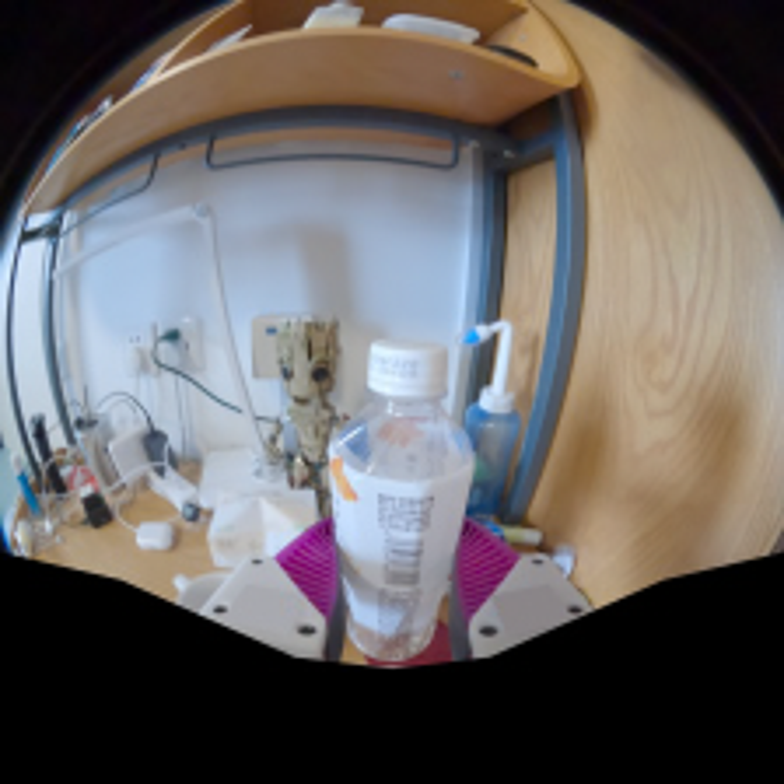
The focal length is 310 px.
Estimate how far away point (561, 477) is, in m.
0.300
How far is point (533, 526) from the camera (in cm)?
34.3
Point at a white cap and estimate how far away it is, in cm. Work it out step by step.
Position in the image: (407, 365)
Edge pixels: (407, 344), (407, 397)
Size in pixels = 397 - 344 = 53 px
Real size ~ 1.6 cm
Depth = focal length * real size / size in pixels = 310 * 1.6 / 53 = 9.4 cm
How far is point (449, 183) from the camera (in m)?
0.387
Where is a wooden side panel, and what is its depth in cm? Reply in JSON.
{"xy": [649, 316], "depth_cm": 17.9}
